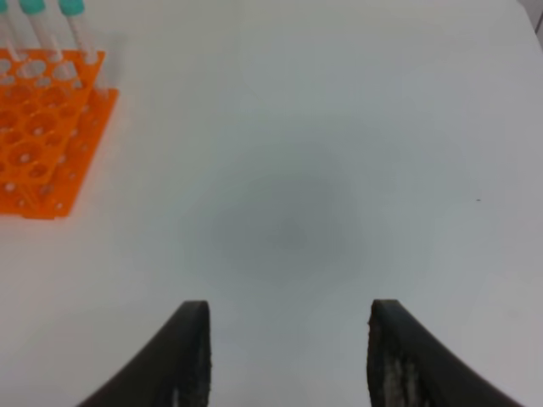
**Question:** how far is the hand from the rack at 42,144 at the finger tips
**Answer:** 38.0 centimetres.

